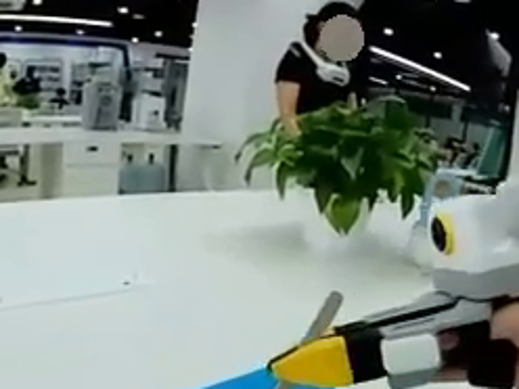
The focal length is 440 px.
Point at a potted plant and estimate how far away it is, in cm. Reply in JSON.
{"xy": [367, 155], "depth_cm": 79.8}
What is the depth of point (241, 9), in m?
3.125
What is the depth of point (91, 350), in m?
0.455
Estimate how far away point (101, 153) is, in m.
2.643
